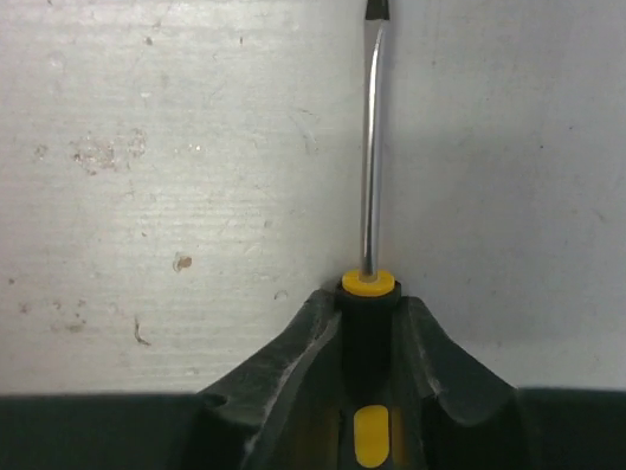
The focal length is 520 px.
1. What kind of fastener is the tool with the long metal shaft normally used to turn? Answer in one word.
Screws
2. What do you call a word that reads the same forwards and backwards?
A word that reads the same both ways is called a palindrome.
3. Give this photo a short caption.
Screwdriver between gripper fingers
4. Is the camera closer to the spot at pixel [621, 365] than to the spot at pixel [449, 145]? (Y/N)
N
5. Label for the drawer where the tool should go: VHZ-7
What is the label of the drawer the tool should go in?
The tool should go in the drawer labelled VHZ-7.
6. I want to know how far the screwdriver seen at [367, 167] is from the camera.
13.4cm
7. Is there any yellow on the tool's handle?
Yes, there is.
8. is the spot at pixel [572, 266] closer than 20cm to the camera
(Y/N)
Y
